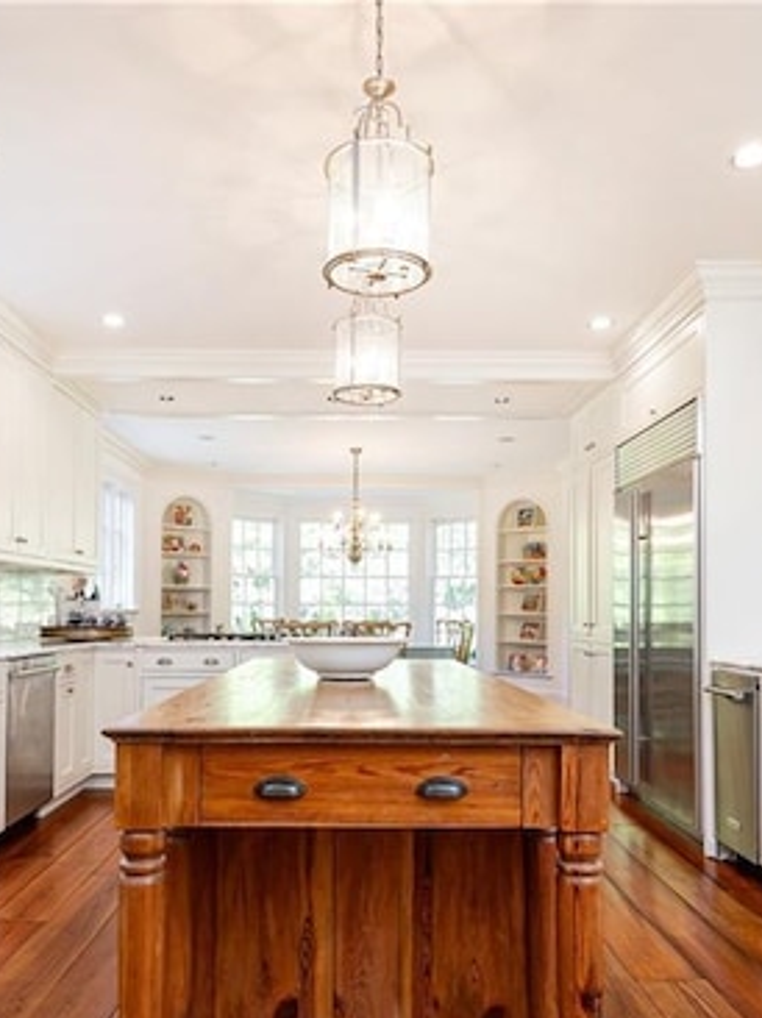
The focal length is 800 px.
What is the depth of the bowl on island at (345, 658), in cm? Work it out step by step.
Endpoints: (288, 646), (405, 646)
Physical span ≈ 32.2 cm
Span in pixels = 405 - 288 = 117 px
Distance from the camera = focal length * physical span / span in pixels = 800 * 32.2 / 117 = 220.2 cm
